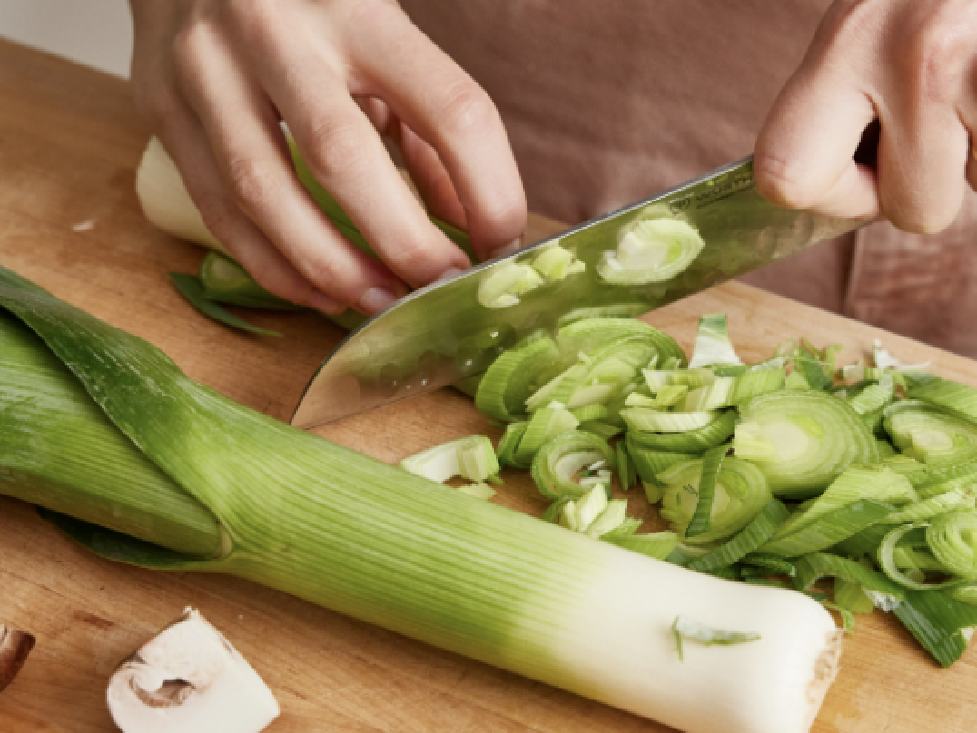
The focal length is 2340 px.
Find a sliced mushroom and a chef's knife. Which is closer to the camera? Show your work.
Sliced mushroom: pixel (189, 692), depth ≈ 60.4 cm
Chef's knife: pixel (482, 332), depth ≈ 70.9 cm
Compare the depths: 60.4 < 70.9
Closer: sliced mushroom
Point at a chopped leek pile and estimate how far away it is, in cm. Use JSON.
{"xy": [776, 470], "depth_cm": 66.3}
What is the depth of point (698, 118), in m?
0.862
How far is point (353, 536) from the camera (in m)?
0.631
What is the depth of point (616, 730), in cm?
61.9
